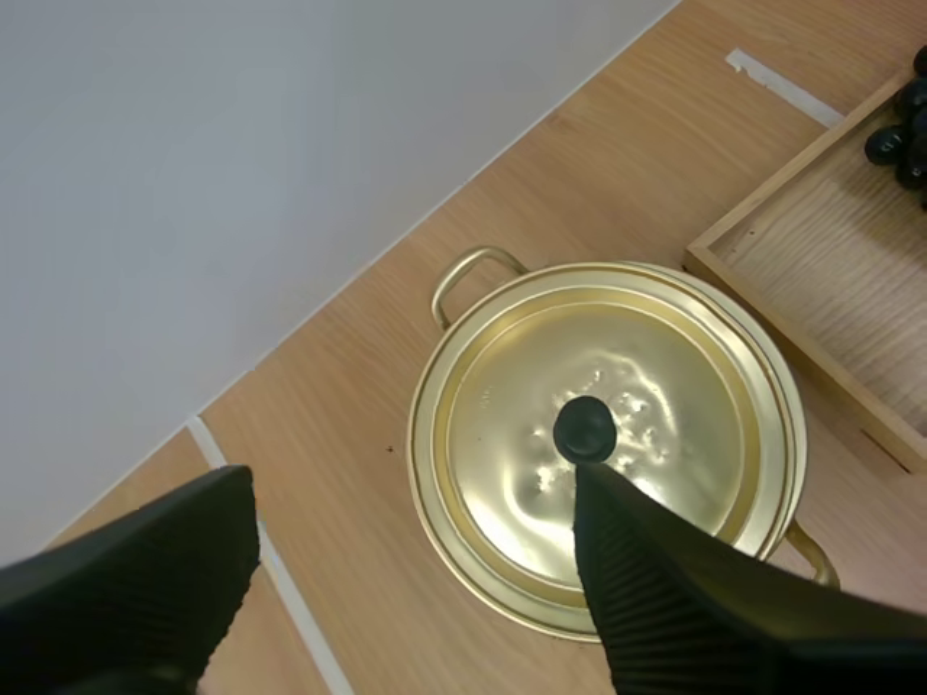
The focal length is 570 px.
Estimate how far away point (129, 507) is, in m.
0.403
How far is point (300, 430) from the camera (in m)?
0.384
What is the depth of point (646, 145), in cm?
37.6
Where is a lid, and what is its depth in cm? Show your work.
Location: (638, 393)
Edges: (424, 526), (778, 349)
Apparent span = √((778 - 424)² + (526 - 349)²) = 396 px
Actual span ≈ 18.0 cm
Depth = focal length × actual span / apparent span = 570 × 18.0 / 396 = 25.9 cm
